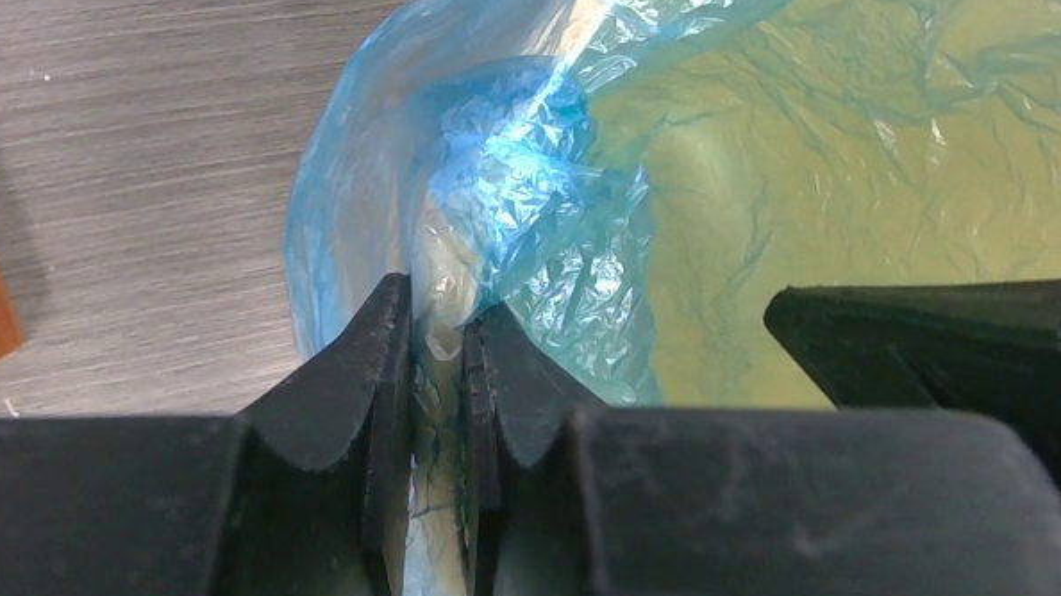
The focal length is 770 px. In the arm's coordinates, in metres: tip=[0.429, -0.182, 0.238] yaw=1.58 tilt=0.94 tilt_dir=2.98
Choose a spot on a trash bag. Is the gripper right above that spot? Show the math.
Trash bag: pixel (829, 70)
Where the gripper would land: (341, 260)
Error right in the image ≈ 0.160 m
Error up in the image ≈ 0.069 m
Image right, in the arm's axes = (cos(yaw), sin(yaw)) = (cos(1.58), sin(1.58)) = (-0.009, 1.000)
Image up, in the arm's axes = (-sin(yaw), cos(yaw)) = (-1.000, -0.009)
Move = error right * image right + error up * image up = 0.160 * (-0.009, 1.000) + 0.069 * (-1.000, -0.009) = (-0.070, 0.159) m
Goal = tip + move = (0.429, -0.182) + (-0.070, 0.159) = (0.359, -0.023) m
Length of the move = sqrt((-0.070)^2 + 0.159^2) = 0.174 m
Lined up (within 0.02 m)? 0.174 >= 0.02, so no
